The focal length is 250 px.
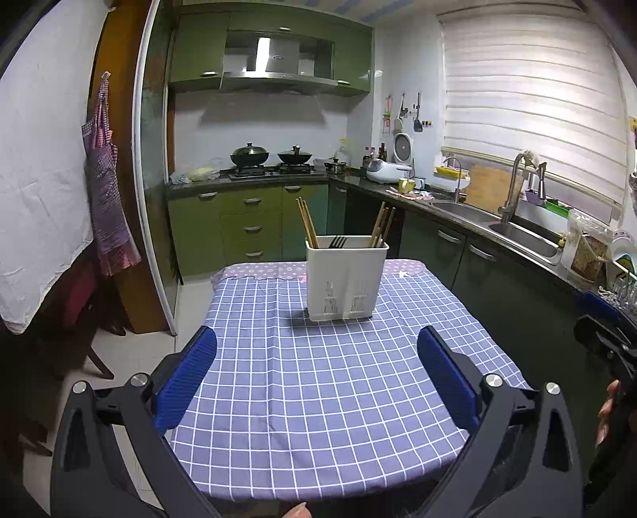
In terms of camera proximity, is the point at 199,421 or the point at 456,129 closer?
the point at 199,421

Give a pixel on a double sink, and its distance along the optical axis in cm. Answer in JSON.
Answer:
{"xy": [518, 233], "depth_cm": 88.4}

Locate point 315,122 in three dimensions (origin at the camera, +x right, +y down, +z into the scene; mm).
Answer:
(-6, -1386, 2186)

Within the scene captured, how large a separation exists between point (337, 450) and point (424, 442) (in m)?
0.121

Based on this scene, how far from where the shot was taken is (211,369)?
349 millimetres

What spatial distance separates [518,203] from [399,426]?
4.660ft

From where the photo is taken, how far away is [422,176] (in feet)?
5.533

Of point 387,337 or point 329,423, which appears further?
point 387,337

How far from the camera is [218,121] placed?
1811mm

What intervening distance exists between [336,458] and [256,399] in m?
0.143

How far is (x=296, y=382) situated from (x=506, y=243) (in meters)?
0.886

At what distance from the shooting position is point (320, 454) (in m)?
0.237

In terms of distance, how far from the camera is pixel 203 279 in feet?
6.168

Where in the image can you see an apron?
[108, 191]

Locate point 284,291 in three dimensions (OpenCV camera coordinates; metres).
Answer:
(-0.076, 0.071, 0.572)

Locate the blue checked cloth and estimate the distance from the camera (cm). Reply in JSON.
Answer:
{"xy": [319, 391], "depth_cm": 33.3}

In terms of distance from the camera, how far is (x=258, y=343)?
41.7 centimetres

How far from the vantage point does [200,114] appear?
5.634 feet

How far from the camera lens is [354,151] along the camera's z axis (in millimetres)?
2275

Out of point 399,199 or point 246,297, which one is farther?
point 399,199

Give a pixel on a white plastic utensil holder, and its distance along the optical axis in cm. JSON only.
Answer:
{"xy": [345, 277], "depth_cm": 44.0}
